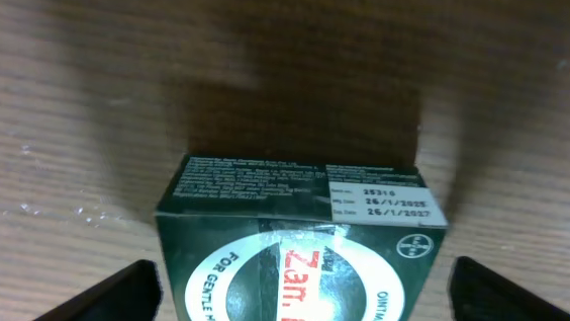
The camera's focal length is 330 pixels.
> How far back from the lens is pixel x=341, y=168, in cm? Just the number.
8.5
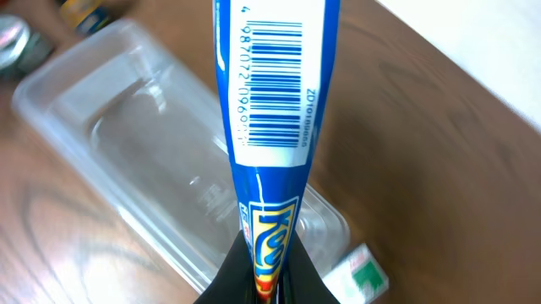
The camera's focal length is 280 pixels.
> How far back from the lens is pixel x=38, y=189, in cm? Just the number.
31.7
